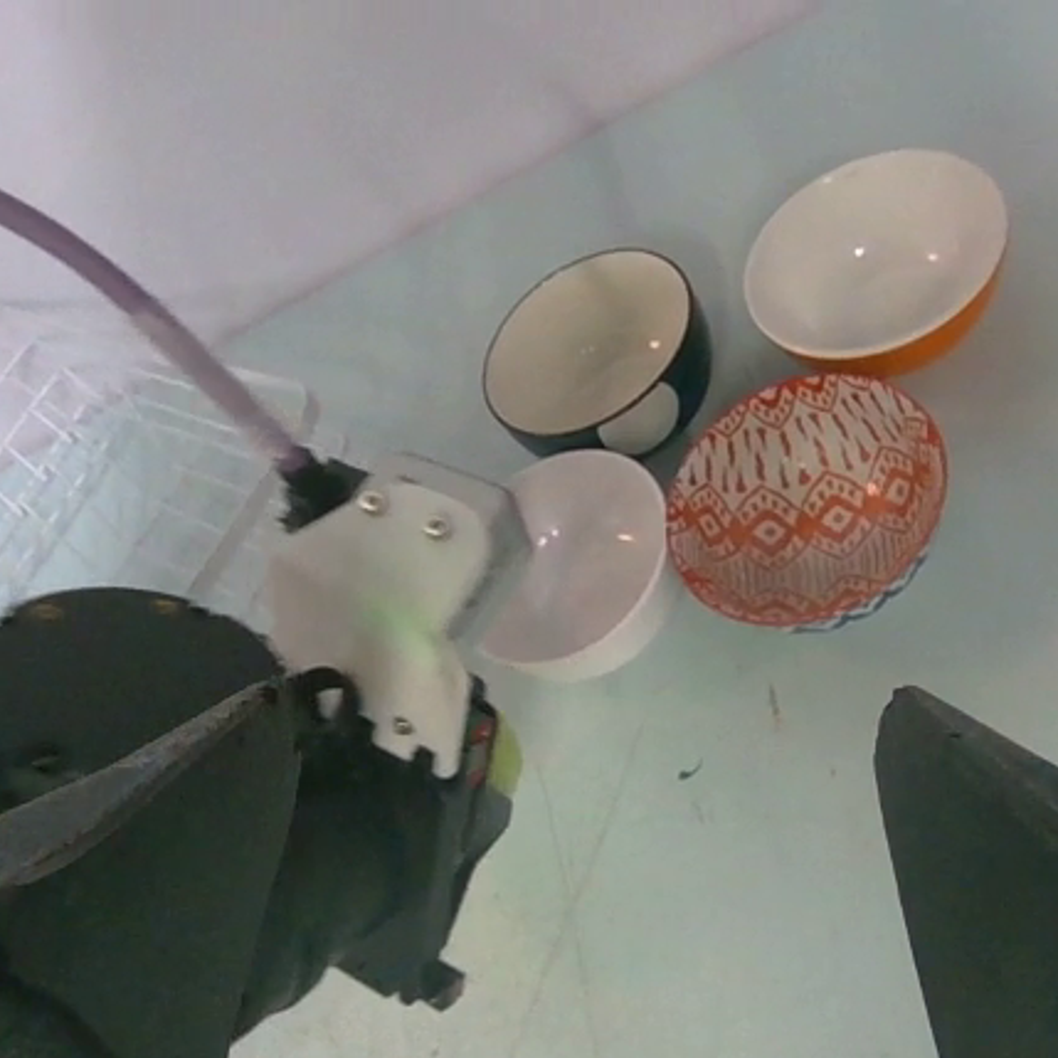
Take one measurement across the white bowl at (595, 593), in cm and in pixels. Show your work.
Actual size ≈ 10.8 cm
Opposite edges: (569, 680), (611, 452)
Size in pixels = √((611 - 569)² + (680 - 452)²) = 232 px
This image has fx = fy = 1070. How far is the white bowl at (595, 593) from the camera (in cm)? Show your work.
Depth = focal length · actual size / size in pixels = 1070 · 10.8 / 232 = 49.8 cm
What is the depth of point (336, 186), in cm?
68.8
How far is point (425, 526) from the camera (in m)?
0.247
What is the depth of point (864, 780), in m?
0.422
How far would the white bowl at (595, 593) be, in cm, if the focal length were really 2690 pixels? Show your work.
Depth = focal length · actual size / size in pixels = 2690 · 10.8 / 232 = 125.2 cm
